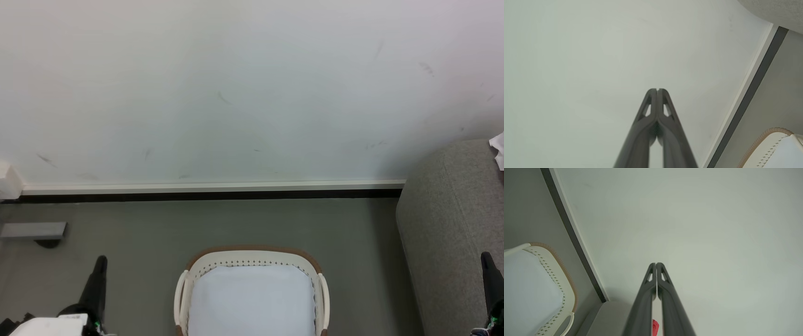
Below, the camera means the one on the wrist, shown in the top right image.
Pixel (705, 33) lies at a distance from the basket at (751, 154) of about 39 cm.
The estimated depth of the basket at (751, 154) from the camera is 48 cm.
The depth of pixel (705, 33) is 55 cm.
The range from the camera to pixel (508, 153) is 75 cm.
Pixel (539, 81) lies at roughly 60 cm from the camera.
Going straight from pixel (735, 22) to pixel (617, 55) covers 40 cm.
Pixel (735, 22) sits 54 cm from the camera.
